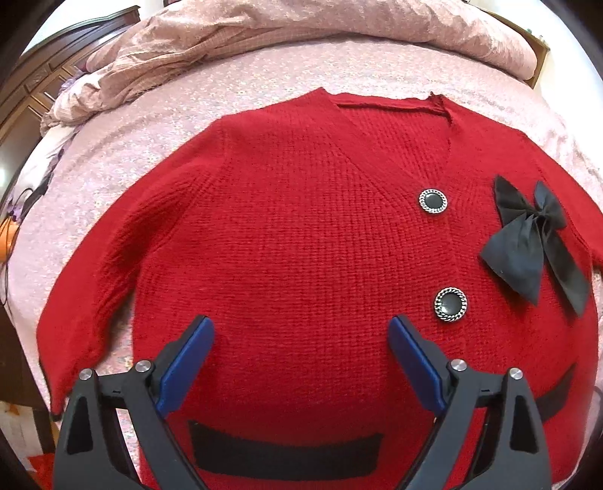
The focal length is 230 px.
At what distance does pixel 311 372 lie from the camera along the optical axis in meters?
0.112

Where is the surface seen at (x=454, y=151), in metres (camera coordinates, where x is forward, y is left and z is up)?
(0.164, -0.140, 0.093)

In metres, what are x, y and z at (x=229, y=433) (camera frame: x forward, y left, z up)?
(0.101, 0.043, -0.106)

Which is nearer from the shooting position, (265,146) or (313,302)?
(313,302)

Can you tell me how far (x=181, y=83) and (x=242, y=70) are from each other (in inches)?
5.86

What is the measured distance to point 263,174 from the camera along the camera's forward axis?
169 millimetres

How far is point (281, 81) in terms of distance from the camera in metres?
0.262

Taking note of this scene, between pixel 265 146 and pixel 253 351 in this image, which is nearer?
pixel 253 351

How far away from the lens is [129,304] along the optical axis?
0.142 meters

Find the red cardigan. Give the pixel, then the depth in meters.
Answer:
(286, 241), 0.142 meters

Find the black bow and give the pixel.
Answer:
[528,241]

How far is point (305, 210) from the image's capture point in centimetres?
15.1

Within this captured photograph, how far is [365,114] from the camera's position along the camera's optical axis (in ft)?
0.644

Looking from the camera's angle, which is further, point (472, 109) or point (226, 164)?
point (472, 109)

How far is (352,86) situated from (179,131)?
23.0 centimetres

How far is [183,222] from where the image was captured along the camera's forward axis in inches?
6.02

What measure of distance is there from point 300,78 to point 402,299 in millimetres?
314

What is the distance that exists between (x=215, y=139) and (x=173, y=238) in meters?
0.102

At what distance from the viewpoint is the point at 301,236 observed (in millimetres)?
143
